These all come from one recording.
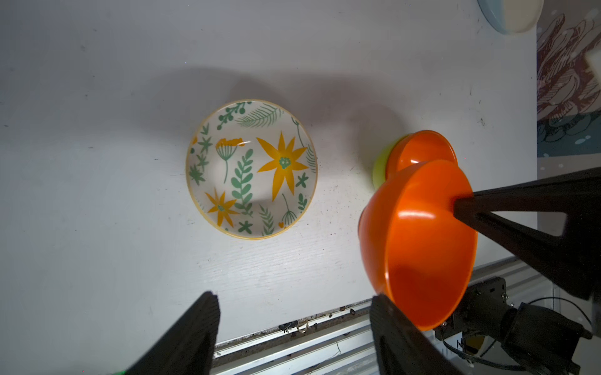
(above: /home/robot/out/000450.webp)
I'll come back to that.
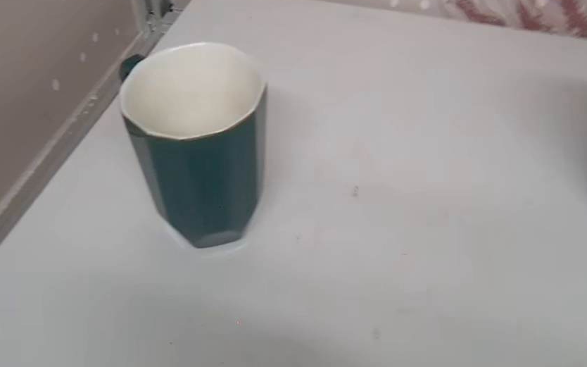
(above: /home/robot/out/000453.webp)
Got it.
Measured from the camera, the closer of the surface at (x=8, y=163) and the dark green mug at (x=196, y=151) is the dark green mug at (x=196, y=151).
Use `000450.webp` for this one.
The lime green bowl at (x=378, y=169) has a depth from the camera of 0.306 meters.
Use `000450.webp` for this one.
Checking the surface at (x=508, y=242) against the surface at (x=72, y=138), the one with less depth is the surface at (x=508, y=242).
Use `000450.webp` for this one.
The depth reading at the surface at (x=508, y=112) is 0.454 meters.
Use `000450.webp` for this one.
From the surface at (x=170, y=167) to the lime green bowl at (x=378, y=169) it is 0.277 meters.
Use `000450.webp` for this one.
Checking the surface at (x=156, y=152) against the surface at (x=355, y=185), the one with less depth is the surface at (x=156, y=152).
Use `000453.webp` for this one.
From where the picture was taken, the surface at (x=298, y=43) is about 0.501 meters away.
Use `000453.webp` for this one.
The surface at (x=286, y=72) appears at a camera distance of 0.468 meters.
